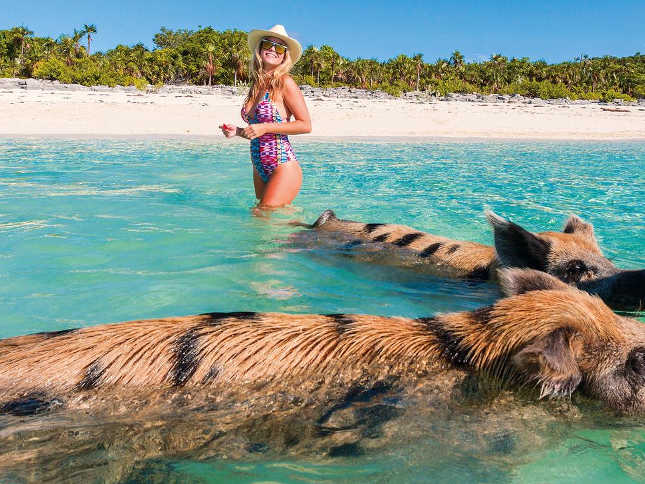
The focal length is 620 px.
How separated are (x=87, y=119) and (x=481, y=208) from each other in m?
23.3

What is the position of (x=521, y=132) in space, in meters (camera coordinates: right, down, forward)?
(10.39, -5.74, 31.83)

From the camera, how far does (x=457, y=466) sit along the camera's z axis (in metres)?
2.44

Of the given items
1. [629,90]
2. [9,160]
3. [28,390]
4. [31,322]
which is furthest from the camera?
[629,90]

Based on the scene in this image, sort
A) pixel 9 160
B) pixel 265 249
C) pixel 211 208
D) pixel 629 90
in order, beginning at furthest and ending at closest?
pixel 629 90, pixel 9 160, pixel 211 208, pixel 265 249

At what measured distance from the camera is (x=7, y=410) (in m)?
2.41

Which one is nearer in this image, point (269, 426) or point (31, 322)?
point (269, 426)

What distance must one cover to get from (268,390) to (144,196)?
7.96 meters

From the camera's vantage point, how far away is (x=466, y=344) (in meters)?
2.75

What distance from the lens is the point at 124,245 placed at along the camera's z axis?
644cm

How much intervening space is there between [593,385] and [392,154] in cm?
1832

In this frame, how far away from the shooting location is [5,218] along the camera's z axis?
7.68 metres

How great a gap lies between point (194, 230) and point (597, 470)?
18.2 feet

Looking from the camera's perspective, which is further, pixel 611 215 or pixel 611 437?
pixel 611 215

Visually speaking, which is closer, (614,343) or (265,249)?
(614,343)

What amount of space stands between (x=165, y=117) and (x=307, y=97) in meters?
12.9

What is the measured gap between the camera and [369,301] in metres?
4.76

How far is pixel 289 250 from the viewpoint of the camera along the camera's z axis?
20.9 feet

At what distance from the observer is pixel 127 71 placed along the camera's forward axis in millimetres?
69795

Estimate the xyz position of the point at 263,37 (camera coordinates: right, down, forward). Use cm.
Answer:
(-71, -248, 731)

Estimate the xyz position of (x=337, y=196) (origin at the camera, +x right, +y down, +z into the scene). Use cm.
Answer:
(27, -83, 1107)

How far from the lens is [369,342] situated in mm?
2783

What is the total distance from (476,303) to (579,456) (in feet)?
7.70
